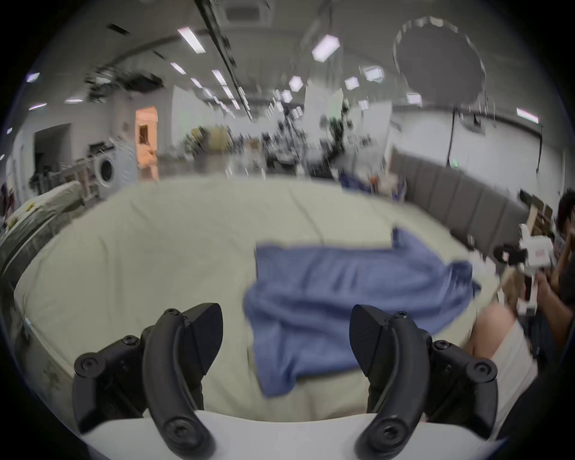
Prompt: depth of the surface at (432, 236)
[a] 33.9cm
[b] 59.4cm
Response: b

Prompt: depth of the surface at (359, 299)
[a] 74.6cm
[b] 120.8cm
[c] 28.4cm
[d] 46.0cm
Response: c

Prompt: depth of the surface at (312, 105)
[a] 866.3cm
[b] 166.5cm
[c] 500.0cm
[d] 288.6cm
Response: c

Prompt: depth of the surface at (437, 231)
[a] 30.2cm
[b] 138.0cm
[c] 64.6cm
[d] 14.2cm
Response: c

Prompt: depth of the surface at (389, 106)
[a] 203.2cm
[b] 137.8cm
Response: a

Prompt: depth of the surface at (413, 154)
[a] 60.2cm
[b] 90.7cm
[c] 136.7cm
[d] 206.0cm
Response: b

